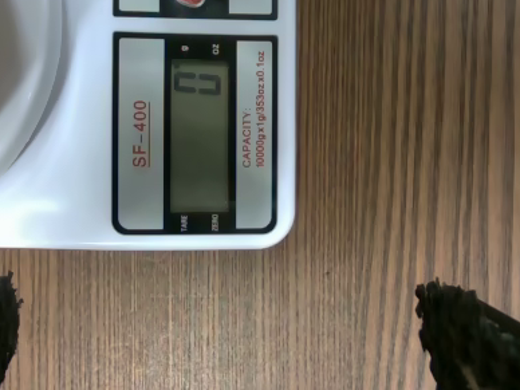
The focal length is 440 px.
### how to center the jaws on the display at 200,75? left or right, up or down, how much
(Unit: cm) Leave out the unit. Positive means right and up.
[-1.0, +3.0]

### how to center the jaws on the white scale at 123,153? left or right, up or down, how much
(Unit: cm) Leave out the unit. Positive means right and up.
[-3.5, +0.7]

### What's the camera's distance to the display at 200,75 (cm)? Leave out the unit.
14.8

